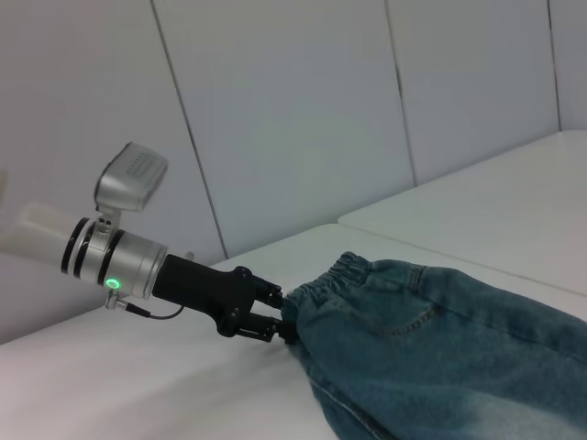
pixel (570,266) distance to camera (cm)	58.7
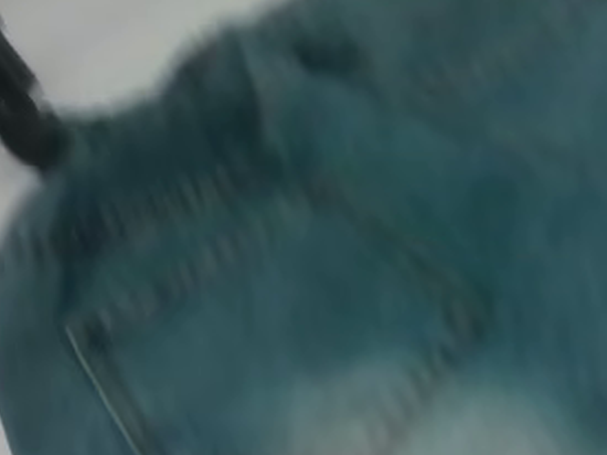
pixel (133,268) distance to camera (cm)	52.5
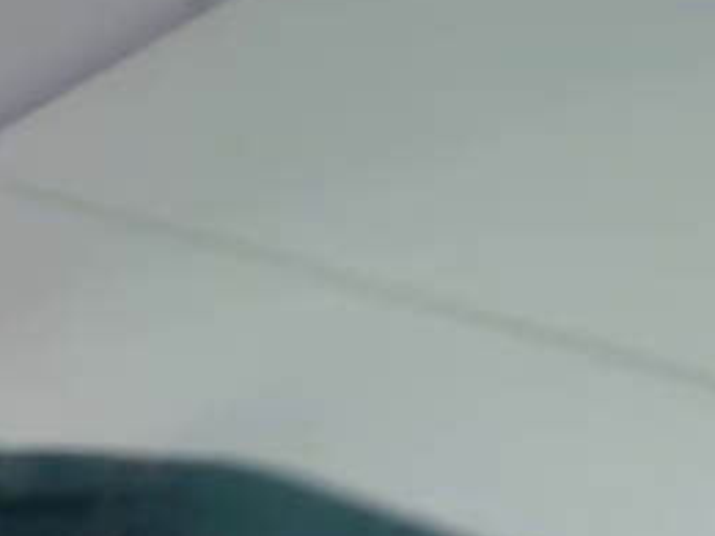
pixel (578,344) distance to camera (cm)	59.1
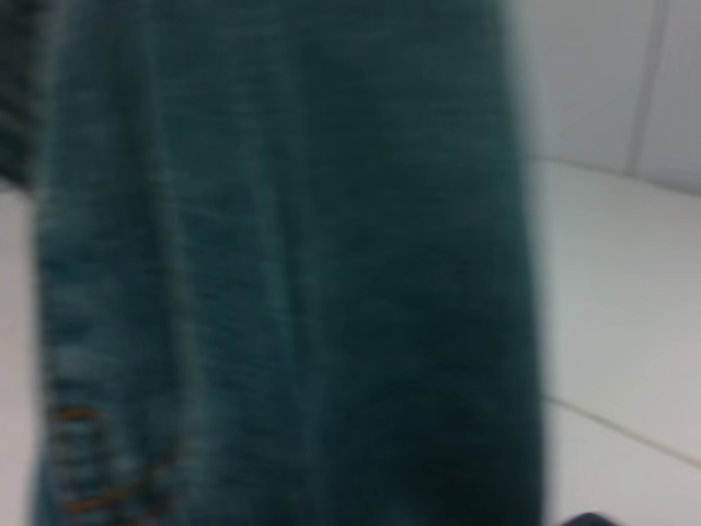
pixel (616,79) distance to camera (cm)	82.8
